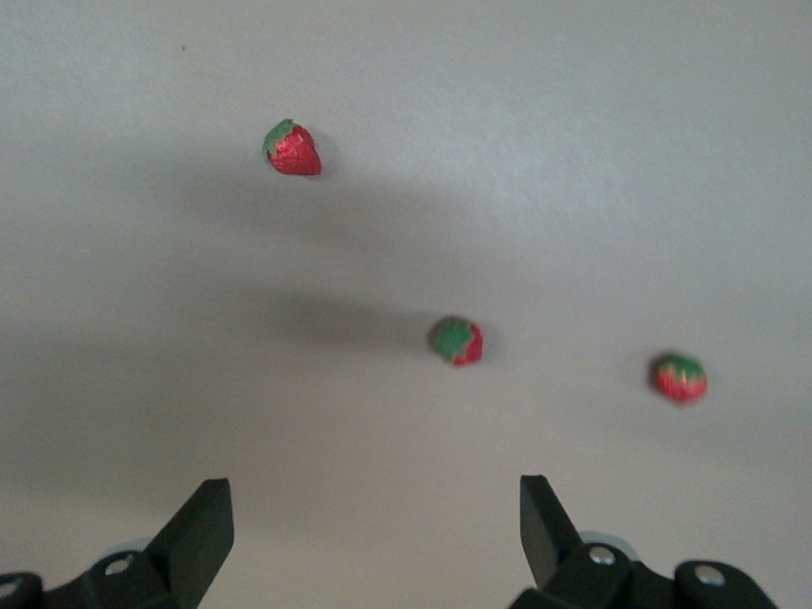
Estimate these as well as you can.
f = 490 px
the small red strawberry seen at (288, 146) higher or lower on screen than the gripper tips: higher
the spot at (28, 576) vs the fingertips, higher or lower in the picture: lower
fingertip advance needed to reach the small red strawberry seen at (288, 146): 0.145 m
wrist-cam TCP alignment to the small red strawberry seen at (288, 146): left by 0.059 m / up by 0.139 m
